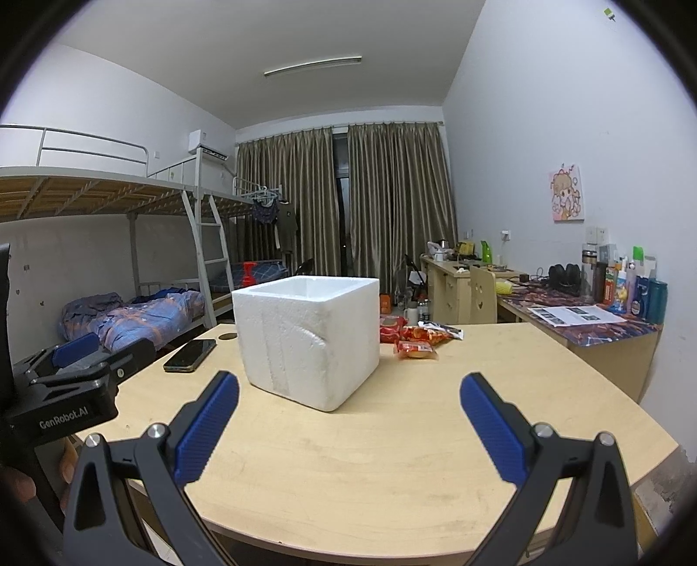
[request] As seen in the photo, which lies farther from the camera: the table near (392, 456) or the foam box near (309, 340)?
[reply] The foam box, it's more distant.
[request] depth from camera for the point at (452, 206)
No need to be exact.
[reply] The depth is 346 centimetres.
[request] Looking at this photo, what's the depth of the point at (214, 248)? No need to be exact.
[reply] Close to 344 centimetres.
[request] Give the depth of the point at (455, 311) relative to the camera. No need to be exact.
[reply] The point at (455, 311) sits about 177 centimetres away.
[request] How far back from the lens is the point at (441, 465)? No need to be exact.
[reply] It's 23 centimetres away.
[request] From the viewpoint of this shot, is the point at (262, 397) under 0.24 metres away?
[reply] No
